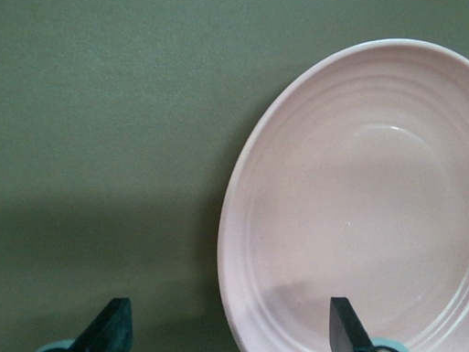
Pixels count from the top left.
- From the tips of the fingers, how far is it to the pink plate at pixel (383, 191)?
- 0.106 metres.
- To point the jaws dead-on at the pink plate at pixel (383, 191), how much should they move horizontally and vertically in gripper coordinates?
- Right 0.084 metres and up 0.048 metres.
